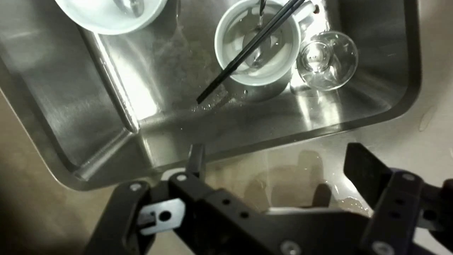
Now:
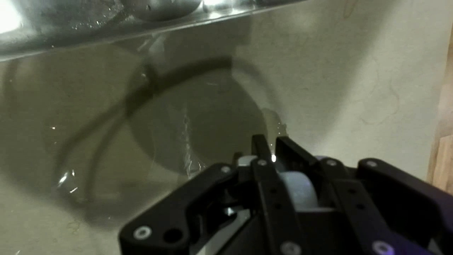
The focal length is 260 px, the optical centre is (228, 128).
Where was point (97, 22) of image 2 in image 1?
[209, 105]
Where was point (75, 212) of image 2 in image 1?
out of view
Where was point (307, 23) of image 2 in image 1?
[385, 138]
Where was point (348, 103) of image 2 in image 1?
hidden
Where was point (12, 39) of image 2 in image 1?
[153, 121]
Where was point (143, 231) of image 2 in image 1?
on the gripper
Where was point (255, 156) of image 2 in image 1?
on the gripper
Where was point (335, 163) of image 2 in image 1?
on the gripper
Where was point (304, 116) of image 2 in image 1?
hidden
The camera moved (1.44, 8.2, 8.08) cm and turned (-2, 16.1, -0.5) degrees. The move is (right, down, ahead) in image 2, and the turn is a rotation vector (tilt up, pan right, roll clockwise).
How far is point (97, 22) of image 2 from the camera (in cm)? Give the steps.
Same point in image 1: (209, 105)
Lens distortion: small
With the camera's turn undone = (209, 105) rotated by (2, -16.1, 0.5) degrees = (132, 93)
Parallax in y = 93 - 22 = 71 px
Pixels from centre = 93 - 128 = -35 px
Depth = (focal length · move down - pixels from centre · move ahead) / parallax = (260 · 8.2 - (-35) · 8.08) / 71 = (2132 - (-282.8)) / 71 = 2414.8 / 71 = 34.0 cm
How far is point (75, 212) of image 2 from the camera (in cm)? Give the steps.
Same point in image 1: out of view, so can't triangulate
Depth ≈ 23.0 cm
